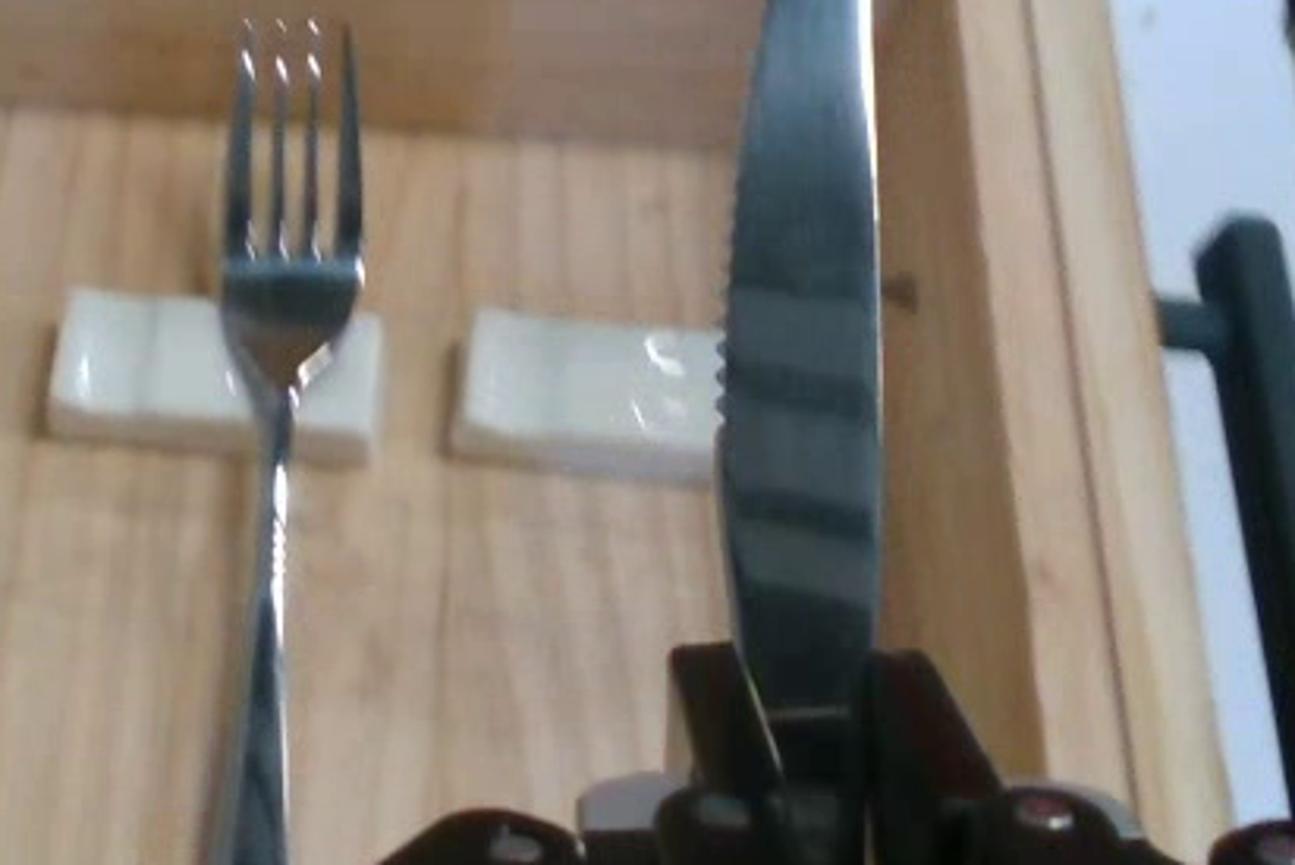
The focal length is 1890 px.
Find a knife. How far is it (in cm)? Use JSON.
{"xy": [796, 438], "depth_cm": 17.9}
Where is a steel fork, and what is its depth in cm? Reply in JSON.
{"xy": [287, 281], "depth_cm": 43.8}
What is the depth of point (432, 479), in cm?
44.6
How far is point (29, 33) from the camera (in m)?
0.461
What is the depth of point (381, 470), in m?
0.447
